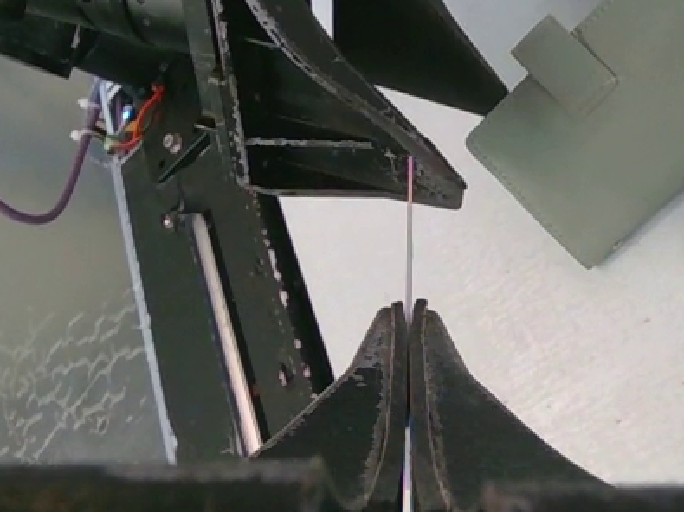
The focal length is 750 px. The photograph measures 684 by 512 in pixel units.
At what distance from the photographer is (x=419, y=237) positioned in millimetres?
382

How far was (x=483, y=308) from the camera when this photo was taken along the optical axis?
0.349 m

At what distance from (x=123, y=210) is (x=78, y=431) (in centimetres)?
16.2

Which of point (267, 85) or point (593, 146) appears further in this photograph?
point (593, 146)

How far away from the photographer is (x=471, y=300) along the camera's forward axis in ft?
1.165

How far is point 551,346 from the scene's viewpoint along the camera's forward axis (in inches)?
12.71

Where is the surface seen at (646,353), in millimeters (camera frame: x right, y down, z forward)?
(124, 40, 293)

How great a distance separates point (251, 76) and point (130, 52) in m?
0.305

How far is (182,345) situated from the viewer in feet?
1.611

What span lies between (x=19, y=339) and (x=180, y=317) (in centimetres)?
21.5

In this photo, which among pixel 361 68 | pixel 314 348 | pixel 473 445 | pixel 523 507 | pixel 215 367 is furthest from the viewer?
pixel 215 367

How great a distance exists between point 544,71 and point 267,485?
28.6 centimetres

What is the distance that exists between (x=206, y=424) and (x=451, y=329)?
17.9cm

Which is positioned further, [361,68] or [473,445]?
[361,68]

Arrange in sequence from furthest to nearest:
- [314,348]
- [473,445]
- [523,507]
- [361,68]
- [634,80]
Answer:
[314,348] → [361,68] → [634,80] → [473,445] → [523,507]

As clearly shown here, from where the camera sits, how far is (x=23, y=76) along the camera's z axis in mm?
743

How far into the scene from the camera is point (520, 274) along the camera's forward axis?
340 mm

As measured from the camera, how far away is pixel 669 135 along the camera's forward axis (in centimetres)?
28.0

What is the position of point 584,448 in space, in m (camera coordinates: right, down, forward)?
(0.102, 0.081, 0.305)

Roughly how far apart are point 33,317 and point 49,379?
63mm

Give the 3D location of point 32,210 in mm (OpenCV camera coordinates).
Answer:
(-267, -40, 676)

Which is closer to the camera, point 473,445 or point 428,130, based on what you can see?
point 473,445

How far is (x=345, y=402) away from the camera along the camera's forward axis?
96 mm
